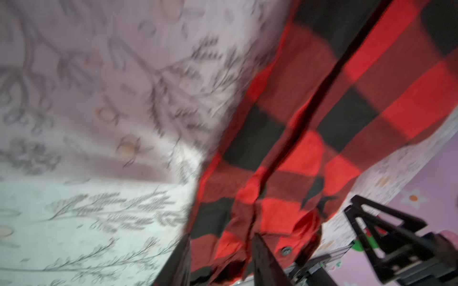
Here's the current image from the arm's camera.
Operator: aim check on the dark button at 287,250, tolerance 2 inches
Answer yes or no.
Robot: no
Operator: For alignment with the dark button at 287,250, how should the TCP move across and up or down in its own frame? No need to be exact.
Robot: 8 centimetres right; 10 centimetres down
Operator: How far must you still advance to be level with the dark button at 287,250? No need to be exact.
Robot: 6 centimetres
